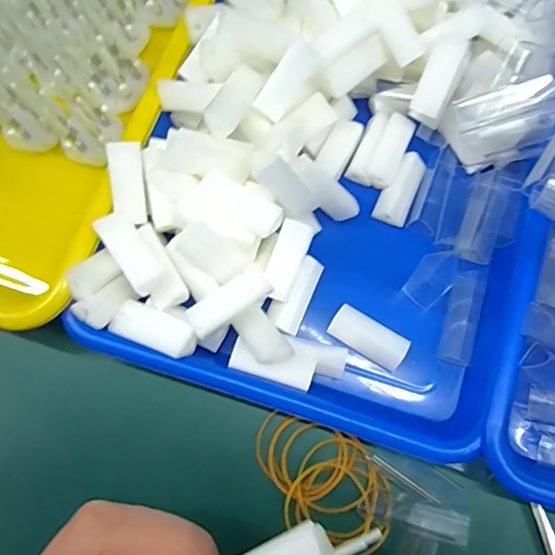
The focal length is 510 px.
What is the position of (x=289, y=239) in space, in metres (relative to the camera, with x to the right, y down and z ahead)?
(0.008, -0.021, 0.290)

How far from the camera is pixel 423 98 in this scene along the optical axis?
30.0 centimetres

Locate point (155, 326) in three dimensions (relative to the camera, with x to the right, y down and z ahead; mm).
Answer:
(-67, 27, 297)

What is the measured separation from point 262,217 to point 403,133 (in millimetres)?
118

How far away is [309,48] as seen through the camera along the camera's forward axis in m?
0.278

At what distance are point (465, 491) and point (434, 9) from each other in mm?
285

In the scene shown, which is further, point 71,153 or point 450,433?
point 71,153

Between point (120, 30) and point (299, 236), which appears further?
point (120, 30)

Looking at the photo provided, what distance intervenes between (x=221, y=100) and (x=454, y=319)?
182mm

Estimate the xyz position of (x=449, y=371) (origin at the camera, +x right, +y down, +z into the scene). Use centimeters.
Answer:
(10.1, 5.5, 29.0)

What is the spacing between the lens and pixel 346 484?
11.10 inches

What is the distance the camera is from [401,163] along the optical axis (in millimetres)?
315

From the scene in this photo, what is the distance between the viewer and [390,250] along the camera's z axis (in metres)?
0.319

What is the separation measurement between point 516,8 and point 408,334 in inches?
9.09

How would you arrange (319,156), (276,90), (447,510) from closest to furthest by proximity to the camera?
(447,510)
(276,90)
(319,156)

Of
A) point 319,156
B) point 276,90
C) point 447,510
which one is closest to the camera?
point 447,510

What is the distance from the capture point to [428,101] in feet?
0.983

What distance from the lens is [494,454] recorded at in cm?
25.0

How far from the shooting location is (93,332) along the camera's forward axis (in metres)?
0.290

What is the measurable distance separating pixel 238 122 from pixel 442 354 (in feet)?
0.578

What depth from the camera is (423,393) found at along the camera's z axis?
0.288 m

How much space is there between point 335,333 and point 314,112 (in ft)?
0.437

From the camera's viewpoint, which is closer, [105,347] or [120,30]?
[105,347]
